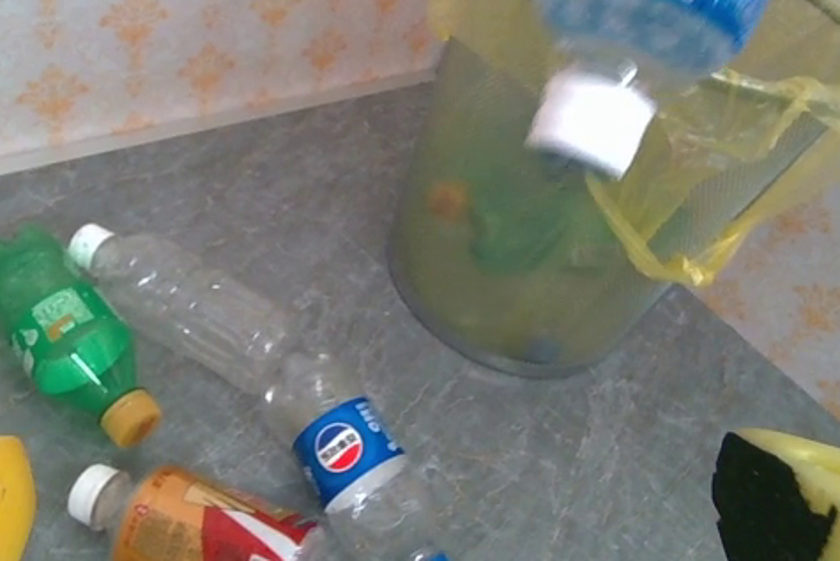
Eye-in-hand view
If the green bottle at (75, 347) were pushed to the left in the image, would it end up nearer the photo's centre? no
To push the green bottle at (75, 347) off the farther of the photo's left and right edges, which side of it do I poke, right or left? left
